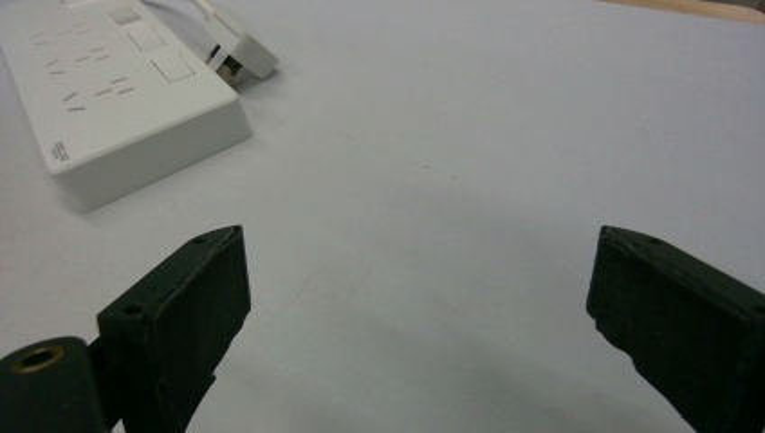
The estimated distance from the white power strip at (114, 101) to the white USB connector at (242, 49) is 7 centimetres.
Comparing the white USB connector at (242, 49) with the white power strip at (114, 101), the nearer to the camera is the white power strip.
